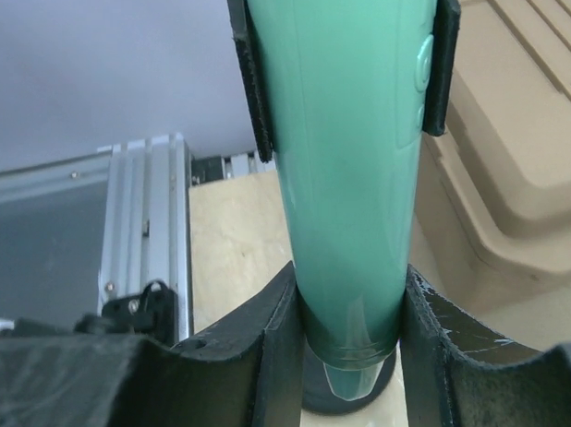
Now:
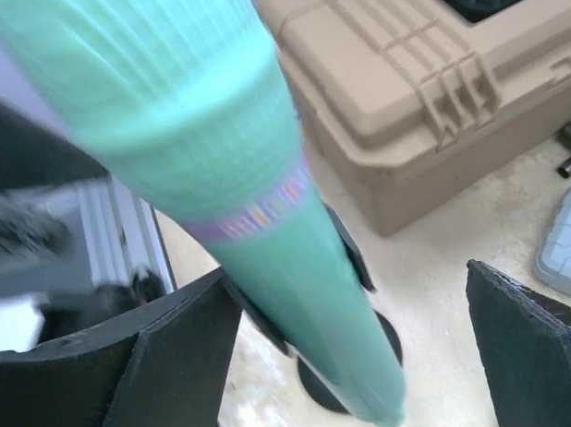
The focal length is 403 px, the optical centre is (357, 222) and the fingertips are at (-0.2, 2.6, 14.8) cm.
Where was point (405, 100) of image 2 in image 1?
out of view
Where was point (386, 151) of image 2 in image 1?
[543, 247]
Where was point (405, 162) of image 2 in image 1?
[568, 269]
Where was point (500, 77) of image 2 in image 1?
out of view
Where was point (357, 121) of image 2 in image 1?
[514, 192]
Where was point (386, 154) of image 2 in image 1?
[542, 251]
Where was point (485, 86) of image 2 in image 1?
out of view
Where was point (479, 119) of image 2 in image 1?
out of view
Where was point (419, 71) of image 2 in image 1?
out of view
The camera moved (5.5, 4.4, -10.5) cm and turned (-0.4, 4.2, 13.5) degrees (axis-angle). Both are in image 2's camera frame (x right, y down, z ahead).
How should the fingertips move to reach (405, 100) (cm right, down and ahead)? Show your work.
Match in image 1: out of view, so can't triangulate
Estimated depth ≈ 29.4 cm
Right of the camera = (x - centre x) * depth / focal length = (405 - 357) * 29.4 / 403 = 3.5 cm
Down from the camera = (y - centre y) * depth / focal length = (100 - 222) * 29.4 / 403 = -8.9 cm
Offset = (right, down, depth) - fingertips = (3.5, -8.9, 29.4) - (-0.2, 2.6, 14.8) = (3.7, -11.5, 14.6) cm
If I closed now, would that point be between the fingertips? no
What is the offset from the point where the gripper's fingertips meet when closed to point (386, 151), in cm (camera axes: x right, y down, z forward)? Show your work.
Match in image 1: (543, 247)
Lens distortion: small
Corrected for the turn = (543, 247) rotated by (0.4, -4.2, -13.5) degrees = (509, 204)
Disparity in x = 509 - 386 = 123 px
Pixels from centre = 509 - 357 = 152 px
Depth = (focal length * move right - pixels from centre * move ahead) / disparity = (403 * 5.5 - 152 * (-10.5)) / 123 = (2216.5 - (-1596)) / 123 = 3812.5 / 123 = 31.0 cm
Right of the camera = (x - centre x) * depth / focal length = (386 - 357) * 31.0 / 403 = 2.2 cm
Down from the camera = (y - centre y) * depth / focal length = (151 - 222) * 31.0 / 403 = -5.5 cm
Offset = (right, down, depth) - fingertips = (2.2, -5.5, 31.0) - (-0.2, 2.6, 14.8) = (2.4, -8.1, 16.2) cm
If I closed now, would that point be between the fingertips? no
